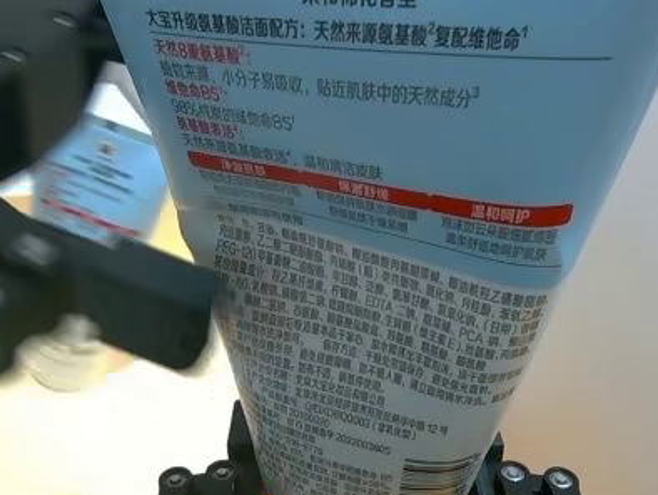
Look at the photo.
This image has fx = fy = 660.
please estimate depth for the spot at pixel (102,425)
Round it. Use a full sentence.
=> The estimated depth of the spot at pixel (102,425) from the camera is 39 cm.
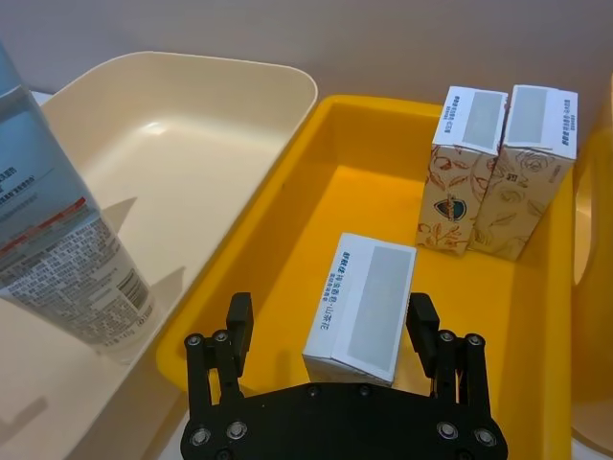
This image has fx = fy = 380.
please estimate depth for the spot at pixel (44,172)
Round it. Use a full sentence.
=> The estimated depth of the spot at pixel (44,172) from the camera is 16 cm.
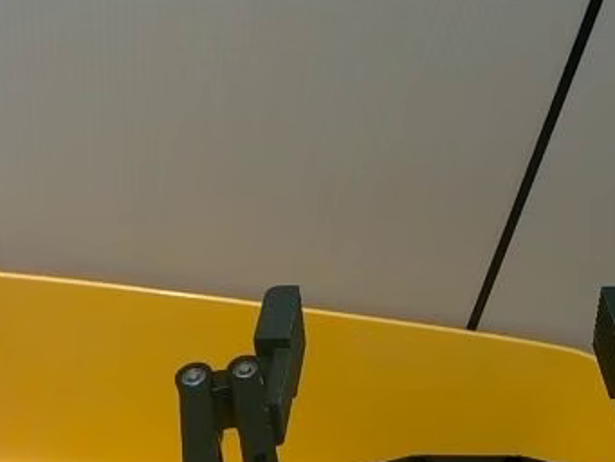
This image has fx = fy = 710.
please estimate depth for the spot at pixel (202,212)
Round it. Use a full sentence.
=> The estimated depth of the spot at pixel (202,212) from the camera is 27 cm.
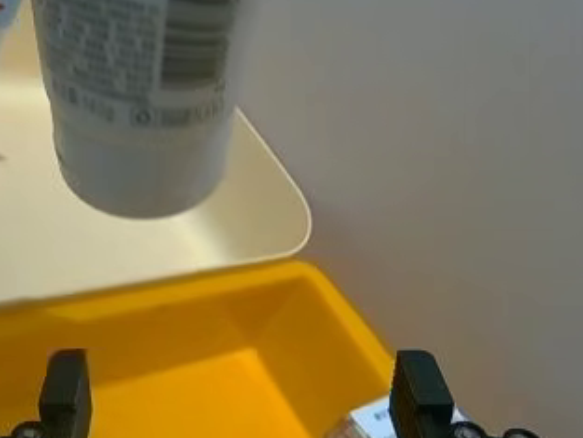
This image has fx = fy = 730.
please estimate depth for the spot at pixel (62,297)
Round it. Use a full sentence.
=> The estimated depth of the spot at pixel (62,297) from the camera is 30 cm.
